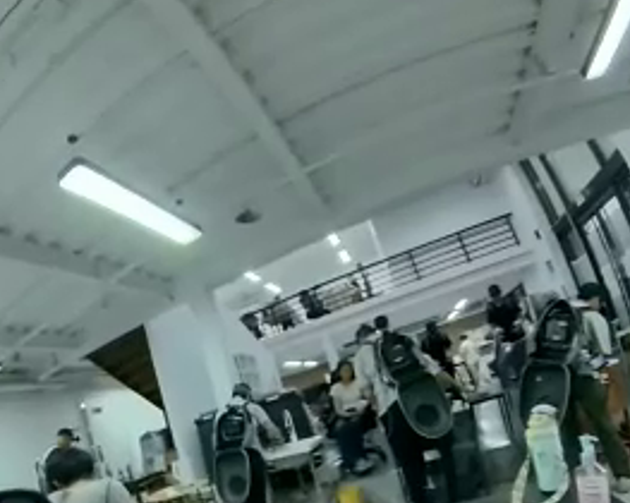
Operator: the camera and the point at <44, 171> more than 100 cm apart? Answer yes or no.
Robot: Yes
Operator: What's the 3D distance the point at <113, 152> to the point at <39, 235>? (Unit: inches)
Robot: 38.4 in
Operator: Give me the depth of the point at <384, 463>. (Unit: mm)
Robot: 3246 mm
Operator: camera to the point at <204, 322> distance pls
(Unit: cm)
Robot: 366.4 cm
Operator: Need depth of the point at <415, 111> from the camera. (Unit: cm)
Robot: 288.1 cm
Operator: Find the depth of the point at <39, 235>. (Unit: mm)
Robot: 2326 mm
